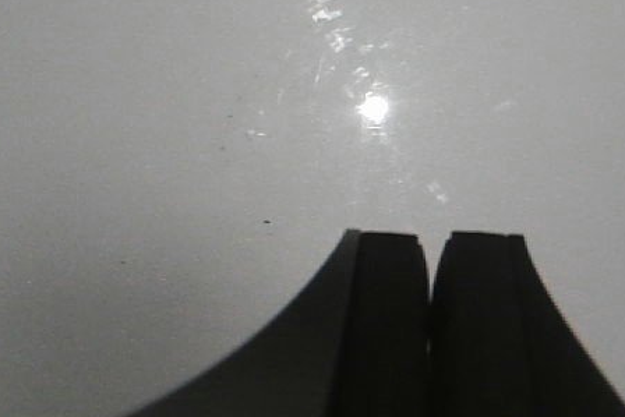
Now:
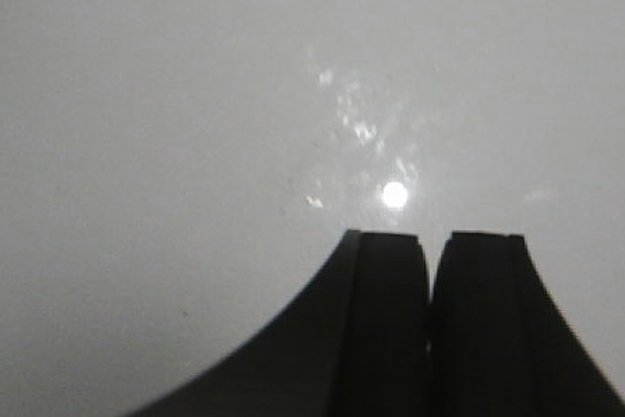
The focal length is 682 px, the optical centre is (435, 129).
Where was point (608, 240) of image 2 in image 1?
[572, 152]
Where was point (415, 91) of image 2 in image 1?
[363, 4]
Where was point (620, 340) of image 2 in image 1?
[584, 255]
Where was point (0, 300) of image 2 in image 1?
out of view
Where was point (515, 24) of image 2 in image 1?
out of view
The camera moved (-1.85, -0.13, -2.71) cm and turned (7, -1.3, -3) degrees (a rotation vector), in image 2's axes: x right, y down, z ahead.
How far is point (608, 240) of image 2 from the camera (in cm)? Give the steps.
In image 1: (572, 152)
Lens distortion: small
Corrected for the turn = (572, 152) rotated by (-7, 1.3, 3) degrees = (586, 244)
Shift in x = 586 - 608 = -22 px
Pixels from centre = 586 - 435 = 151 px
Depth = (focal length * move right - pixels from centre * move ahead) / shift = (682 * (-1.85) - 151 * (-2.71)) / (-22) = (-1261.7 - (-409.21)) / (-22) = -852.49 / (-22) = 38.7 cm
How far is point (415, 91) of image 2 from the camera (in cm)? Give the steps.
In image 1: (363, 4)
Lens distortion: small
Corrected for the turn = (363, 4) rotated by (-7, 1.3, 3) degrees = (384, 86)
Shift in x = 384 - 415 = -31 px
Pixels from centre = 384 - 435 = -51 px
Depth = (focal length * move right - pixels from centre * move ahead) / shift = (682 * (-1.85) - (-51) * (-2.71)) / (-31) = (-1261.7 - 138.21) / (-31) = -1399.91 / (-31) = 45.2 cm
